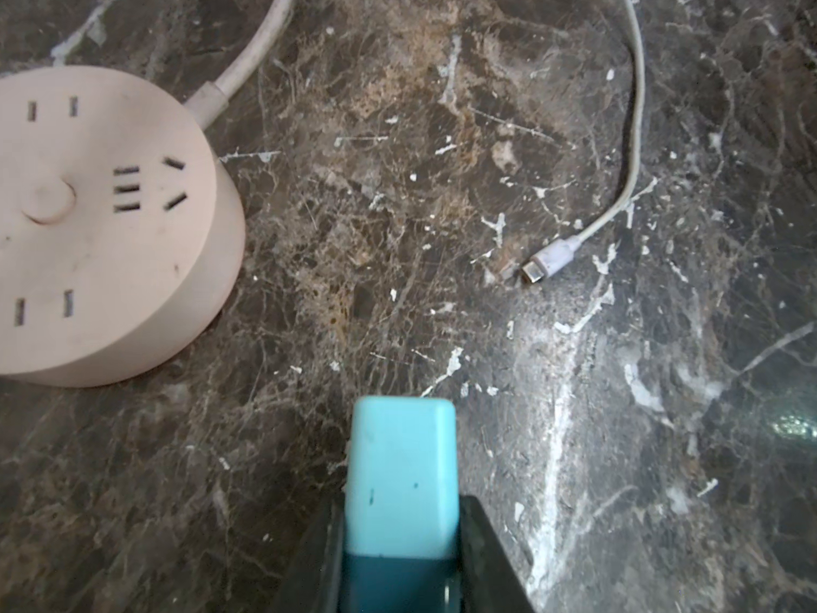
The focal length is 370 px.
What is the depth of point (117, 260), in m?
0.110
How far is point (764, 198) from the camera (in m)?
0.173
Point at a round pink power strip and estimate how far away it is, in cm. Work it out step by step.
Pixel: (64, 211)
Edges: (63, 67), (63, 385)
Size in the image = 385 - 67 = 318 px
True size ≈ 10.2 cm
Distance = focal length · true size / size in the image = 370 · 10.2 / 318 = 11.9 cm
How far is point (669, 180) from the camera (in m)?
0.171
